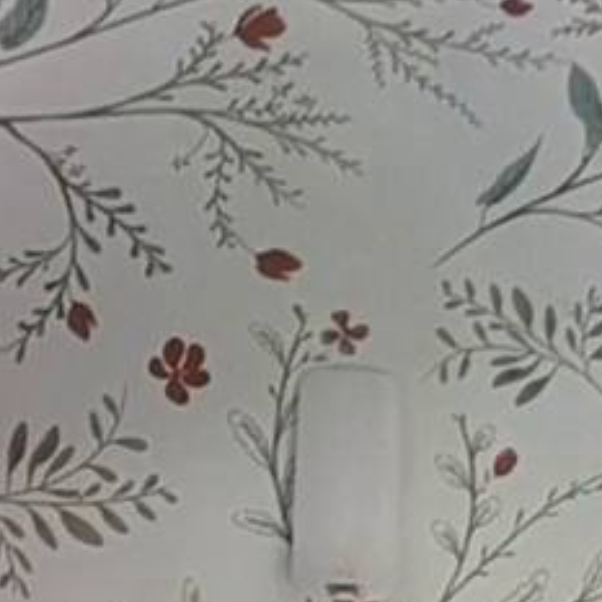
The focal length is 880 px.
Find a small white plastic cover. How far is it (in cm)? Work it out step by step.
Pixel: (347, 456)
Opposite edges: (343, 596), (351, 369)
Span in pixels = sqrt((351 - 343)^2 + (596 - 369)^2) = 227 px
Actual span: about 6.1 cm
Distance from the camera = focal length * actual span / span in pixels = 880 * 6.1 / 227 = 23.6 cm
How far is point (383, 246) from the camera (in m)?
0.24
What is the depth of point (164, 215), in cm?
24.2
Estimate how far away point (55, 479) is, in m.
0.22
